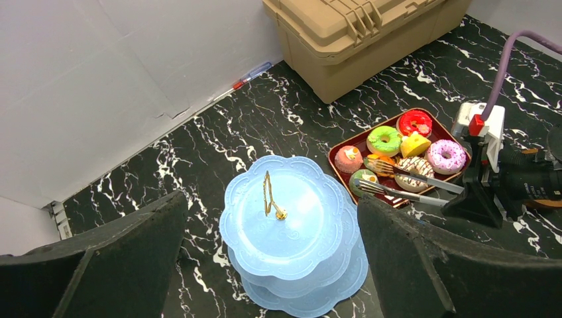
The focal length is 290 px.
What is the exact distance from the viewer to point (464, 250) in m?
0.074

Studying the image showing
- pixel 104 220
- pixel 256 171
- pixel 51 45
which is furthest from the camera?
pixel 104 220

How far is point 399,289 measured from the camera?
9.9cm

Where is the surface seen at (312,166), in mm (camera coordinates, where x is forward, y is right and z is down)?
(368, 47, 6)

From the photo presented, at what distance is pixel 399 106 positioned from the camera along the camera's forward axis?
2.114ft

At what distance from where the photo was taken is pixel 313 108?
682 mm

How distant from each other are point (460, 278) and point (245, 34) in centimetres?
71.1

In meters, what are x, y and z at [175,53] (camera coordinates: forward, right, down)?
(0.627, -0.221, -0.237)

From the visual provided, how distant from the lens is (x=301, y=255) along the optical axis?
13.19 inches

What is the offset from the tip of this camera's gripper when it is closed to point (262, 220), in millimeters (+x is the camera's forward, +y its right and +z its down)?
(211, -15, 57)

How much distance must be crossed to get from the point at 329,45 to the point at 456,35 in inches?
16.73

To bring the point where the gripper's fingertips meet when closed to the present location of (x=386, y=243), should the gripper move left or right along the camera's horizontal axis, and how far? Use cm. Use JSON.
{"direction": "right", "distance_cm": 4.5}

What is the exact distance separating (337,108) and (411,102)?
0.165m

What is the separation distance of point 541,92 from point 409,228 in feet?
2.450

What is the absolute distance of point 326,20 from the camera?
0.499 metres

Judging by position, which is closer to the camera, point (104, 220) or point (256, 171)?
point (256, 171)

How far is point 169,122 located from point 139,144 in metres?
0.092

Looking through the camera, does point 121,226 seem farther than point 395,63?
No

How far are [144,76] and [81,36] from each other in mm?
134

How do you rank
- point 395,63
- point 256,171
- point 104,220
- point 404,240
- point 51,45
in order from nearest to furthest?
point 404,240
point 256,171
point 51,45
point 104,220
point 395,63

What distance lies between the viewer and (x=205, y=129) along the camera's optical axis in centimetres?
71.0

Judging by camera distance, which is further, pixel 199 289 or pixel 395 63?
pixel 395 63

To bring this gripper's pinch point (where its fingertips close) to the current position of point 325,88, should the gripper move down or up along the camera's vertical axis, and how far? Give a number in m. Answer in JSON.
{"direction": "up", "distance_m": 0.175}

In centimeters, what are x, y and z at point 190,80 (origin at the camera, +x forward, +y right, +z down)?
(69.2, -20.7, -19.7)

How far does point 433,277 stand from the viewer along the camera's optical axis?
78 millimetres

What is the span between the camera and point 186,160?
677 mm

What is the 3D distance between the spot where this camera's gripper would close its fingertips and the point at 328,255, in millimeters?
208
